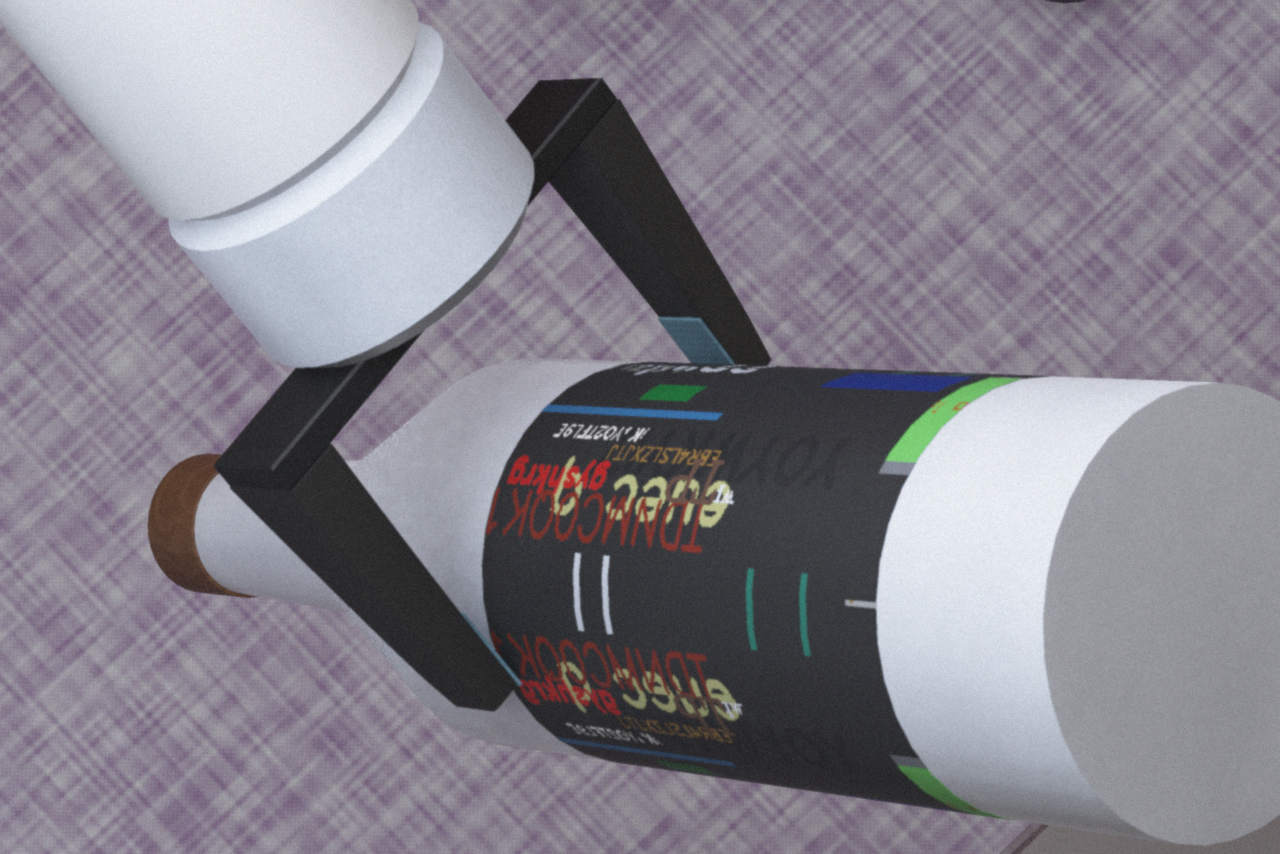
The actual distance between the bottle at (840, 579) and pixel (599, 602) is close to 6.6 cm.
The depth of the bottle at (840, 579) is 77.8 cm.
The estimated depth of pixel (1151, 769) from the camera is 75.5 cm.
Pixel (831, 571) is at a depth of 78.0 cm.
